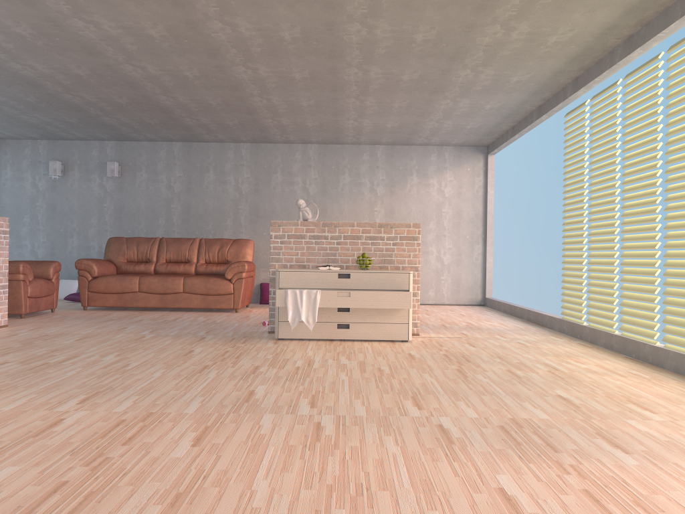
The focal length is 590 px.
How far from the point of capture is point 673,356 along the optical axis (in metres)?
3.92

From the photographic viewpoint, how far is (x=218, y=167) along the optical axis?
9215mm

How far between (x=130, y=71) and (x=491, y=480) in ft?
16.9

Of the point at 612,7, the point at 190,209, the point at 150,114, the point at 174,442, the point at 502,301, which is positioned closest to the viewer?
the point at 174,442

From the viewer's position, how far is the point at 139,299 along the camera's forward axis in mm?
7471

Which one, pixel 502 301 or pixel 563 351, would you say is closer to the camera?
pixel 563 351

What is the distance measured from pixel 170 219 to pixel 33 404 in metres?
6.62

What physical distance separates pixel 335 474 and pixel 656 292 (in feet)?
10.5

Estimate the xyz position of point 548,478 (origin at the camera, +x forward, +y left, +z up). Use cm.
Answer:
(198, -68, -74)

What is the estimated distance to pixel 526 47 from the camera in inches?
191

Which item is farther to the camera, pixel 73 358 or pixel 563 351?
pixel 563 351

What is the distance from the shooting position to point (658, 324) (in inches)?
166

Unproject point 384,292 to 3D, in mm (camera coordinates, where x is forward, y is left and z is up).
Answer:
(4889, -350, -295)

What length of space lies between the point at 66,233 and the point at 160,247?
206 centimetres

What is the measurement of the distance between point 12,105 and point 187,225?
2949mm

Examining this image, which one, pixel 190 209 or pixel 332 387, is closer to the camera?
pixel 332 387

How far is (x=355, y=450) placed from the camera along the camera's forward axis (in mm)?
2232

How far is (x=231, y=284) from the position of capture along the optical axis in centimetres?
746

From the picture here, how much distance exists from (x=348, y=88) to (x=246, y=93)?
3.70 ft

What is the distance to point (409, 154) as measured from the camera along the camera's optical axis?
920cm

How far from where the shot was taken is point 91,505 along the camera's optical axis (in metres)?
1.71

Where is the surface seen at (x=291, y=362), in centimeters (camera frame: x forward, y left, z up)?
(406, 35, -72)

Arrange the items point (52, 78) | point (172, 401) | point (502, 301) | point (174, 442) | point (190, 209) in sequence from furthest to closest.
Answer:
point (190, 209)
point (502, 301)
point (52, 78)
point (172, 401)
point (174, 442)
